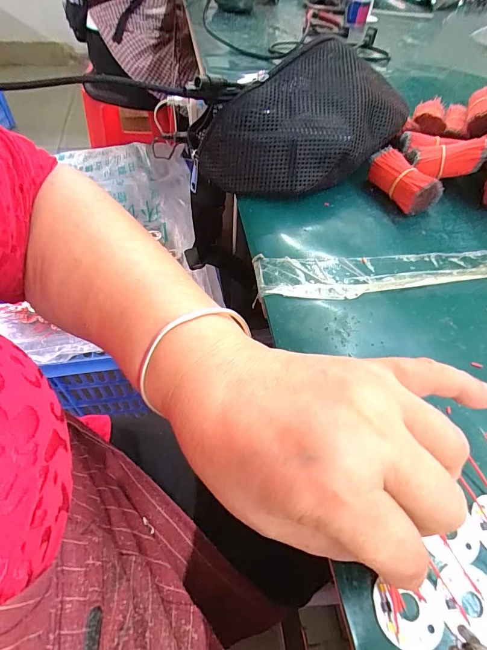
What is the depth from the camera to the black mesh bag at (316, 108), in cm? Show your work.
Opposite edges: (220, 188), (374, 69)
Real span across the view ≈ 20.0 cm
Span in the image = √((374 - 220)² + (188 - 69)²) = 195 px
Focal length ≈ 350 px
Depth = focal length × real span / span in the image = 350 × 20.0 / 195 = 35.9 cm
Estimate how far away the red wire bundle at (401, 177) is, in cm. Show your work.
Opposite edges: (373, 156), (436, 201)
Real span across the view ≈ 7.8 cm
Span in the image = √((436 - 373)² + (201 - 156)²) = 77 px
Depth = focal length × real span / span in the image = 350 × 7.8 / 77 = 35.5 cm
